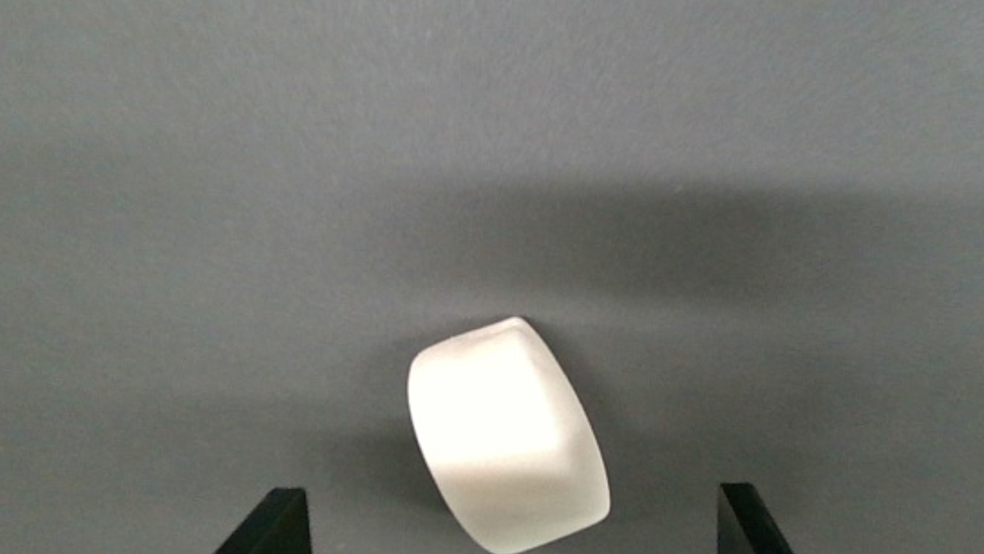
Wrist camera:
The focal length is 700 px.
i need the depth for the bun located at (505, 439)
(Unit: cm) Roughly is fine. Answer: 17
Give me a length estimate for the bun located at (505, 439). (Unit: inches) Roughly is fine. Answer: 2
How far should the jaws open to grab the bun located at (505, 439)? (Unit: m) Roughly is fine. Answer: 0.04
